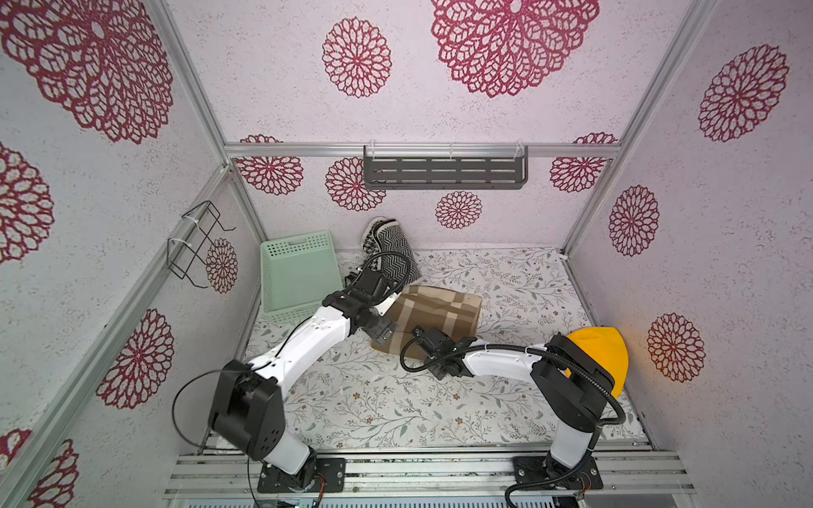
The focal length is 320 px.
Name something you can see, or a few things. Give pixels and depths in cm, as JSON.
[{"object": "aluminium base rail", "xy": [195, 478], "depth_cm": 76.8}]
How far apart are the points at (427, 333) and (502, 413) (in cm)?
33.8
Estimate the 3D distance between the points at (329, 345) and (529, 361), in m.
0.34
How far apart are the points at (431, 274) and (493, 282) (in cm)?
22.8
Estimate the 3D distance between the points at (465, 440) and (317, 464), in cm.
37.2
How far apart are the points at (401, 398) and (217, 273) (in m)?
0.66
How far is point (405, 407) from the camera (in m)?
0.86
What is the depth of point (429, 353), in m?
0.76
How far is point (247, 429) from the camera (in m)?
0.43
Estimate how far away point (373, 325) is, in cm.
74.1
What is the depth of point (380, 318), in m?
0.78
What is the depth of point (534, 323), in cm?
104.1
